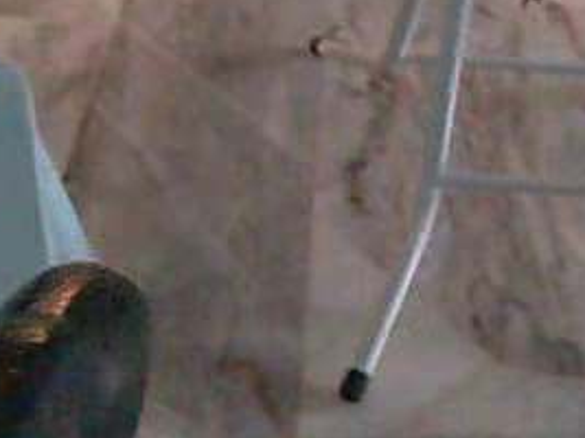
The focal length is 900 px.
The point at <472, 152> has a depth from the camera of 118.5 centimeters.
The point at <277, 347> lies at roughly 95.4 centimeters from the camera.
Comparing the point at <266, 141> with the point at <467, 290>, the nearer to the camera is the point at <467, 290>.
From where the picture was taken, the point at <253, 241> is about 105.8 centimeters away.
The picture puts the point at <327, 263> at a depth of 103.8 centimeters.
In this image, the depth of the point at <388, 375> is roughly 93.5 centimeters.
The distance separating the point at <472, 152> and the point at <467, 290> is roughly 24.1 centimeters.
